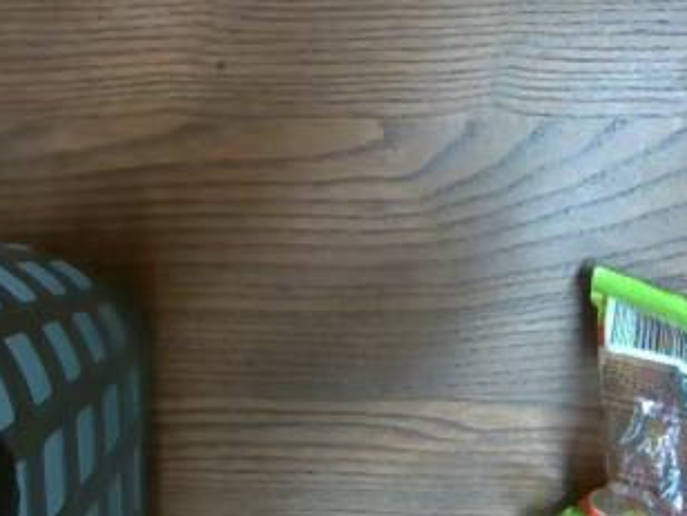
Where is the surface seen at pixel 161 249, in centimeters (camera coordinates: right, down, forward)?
(-8.1, -0.4, 33.0)

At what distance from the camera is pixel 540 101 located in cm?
29.9

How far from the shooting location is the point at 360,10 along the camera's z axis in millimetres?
304

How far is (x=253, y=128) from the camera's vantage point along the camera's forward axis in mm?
317

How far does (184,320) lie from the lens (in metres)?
0.33

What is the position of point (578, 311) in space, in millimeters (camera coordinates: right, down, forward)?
(102, 23, 309)

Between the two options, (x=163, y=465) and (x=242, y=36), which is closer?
(x=242, y=36)

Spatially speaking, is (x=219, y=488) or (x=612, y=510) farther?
(x=219, y=488)

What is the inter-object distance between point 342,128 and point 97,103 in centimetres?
11.1

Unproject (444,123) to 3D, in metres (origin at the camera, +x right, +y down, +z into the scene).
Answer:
(0.044, -0.057, 0.306)

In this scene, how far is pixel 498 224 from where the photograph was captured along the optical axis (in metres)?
0.31

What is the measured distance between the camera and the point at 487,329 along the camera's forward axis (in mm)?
315

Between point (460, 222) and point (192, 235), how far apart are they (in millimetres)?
119

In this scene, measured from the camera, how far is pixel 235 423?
336 millimetres

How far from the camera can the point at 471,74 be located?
302 millimetres

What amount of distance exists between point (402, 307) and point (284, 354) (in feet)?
0.19

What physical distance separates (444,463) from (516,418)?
3.8cm

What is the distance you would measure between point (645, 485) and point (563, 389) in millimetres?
56

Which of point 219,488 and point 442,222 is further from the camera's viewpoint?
point 219,488

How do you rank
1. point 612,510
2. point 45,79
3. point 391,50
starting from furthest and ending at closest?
1. point 45,79
2. point 391,50
3. point 612,510

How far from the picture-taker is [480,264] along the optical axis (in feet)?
1.02

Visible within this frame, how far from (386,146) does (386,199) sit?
0.91 inches

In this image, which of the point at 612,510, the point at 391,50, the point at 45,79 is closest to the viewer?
the point at 612,510
